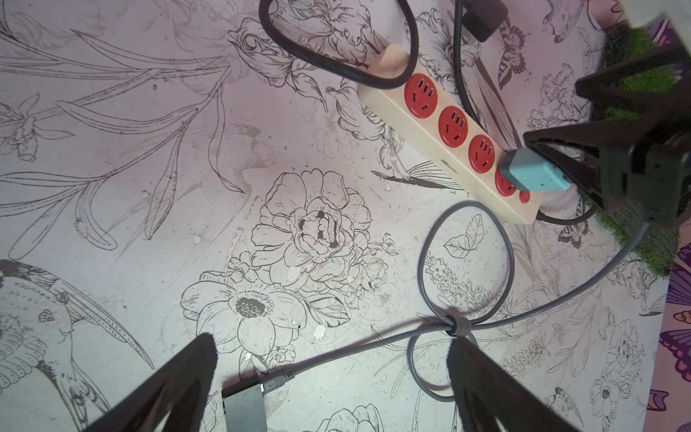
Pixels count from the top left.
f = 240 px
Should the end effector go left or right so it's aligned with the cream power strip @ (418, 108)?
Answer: Right.
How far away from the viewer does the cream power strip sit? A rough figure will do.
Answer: Approx. 22 cm.
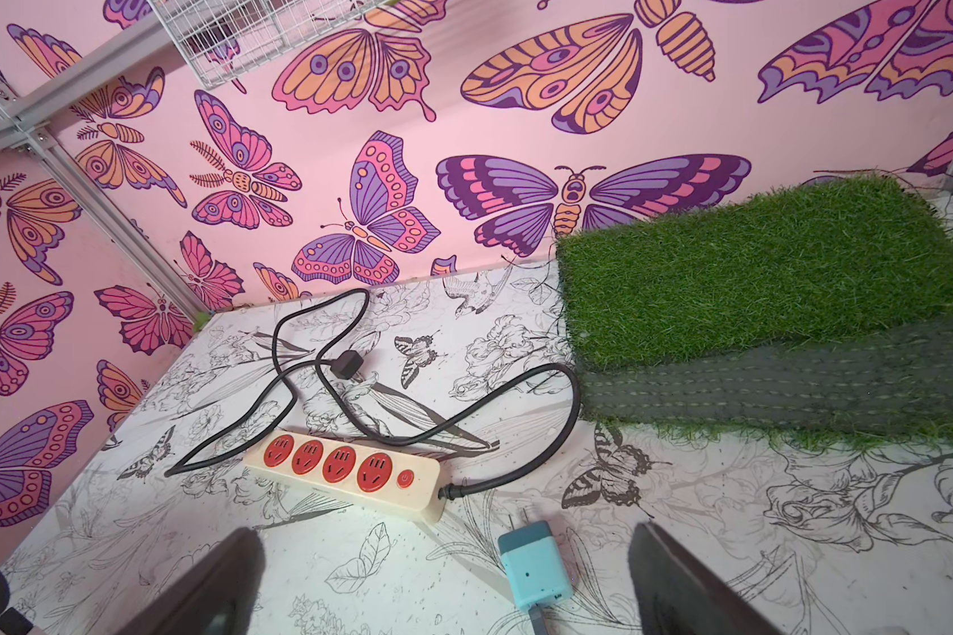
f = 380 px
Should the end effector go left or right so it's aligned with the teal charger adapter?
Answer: Right.
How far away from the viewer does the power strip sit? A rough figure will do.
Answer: Approx. 36 cm.
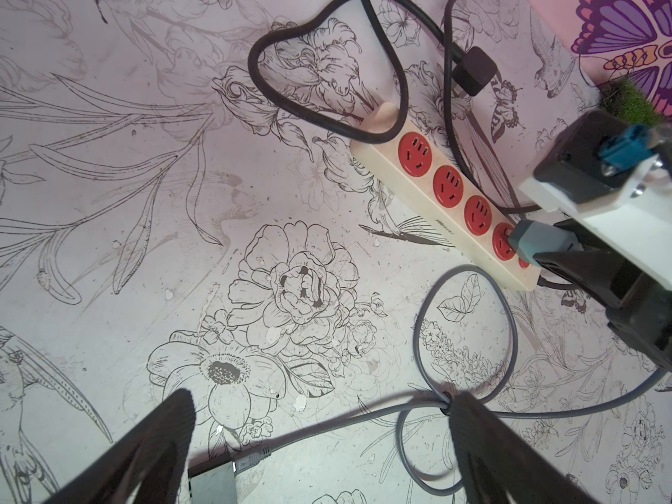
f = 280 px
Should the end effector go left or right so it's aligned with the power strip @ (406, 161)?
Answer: Right.
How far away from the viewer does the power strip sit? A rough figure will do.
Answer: Approx. 24 cm.
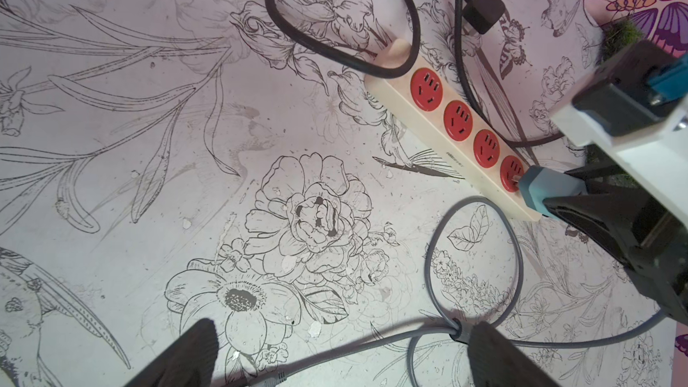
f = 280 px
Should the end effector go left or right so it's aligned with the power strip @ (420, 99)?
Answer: Right.
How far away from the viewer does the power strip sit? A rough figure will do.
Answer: Approx. 25 cm.
